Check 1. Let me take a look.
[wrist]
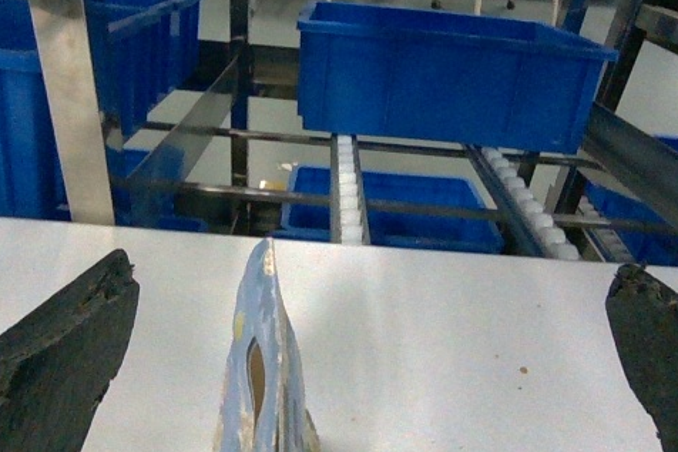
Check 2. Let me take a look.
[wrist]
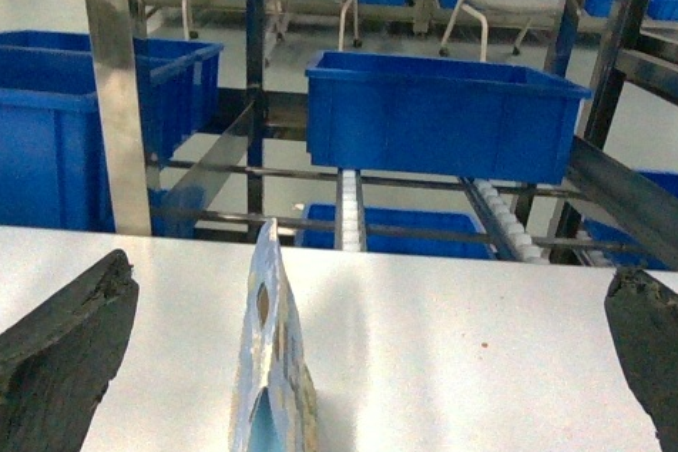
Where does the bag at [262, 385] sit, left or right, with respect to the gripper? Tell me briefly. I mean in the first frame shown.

Left, judging by the image.

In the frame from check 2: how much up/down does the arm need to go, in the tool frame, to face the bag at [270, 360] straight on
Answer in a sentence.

The bag at [270, 360] is 0.149 m down.

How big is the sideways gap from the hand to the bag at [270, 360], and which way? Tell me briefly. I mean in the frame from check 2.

0.036 m to the left, approximately.

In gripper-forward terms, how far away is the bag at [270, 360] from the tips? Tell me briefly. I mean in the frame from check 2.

0.102 m more.

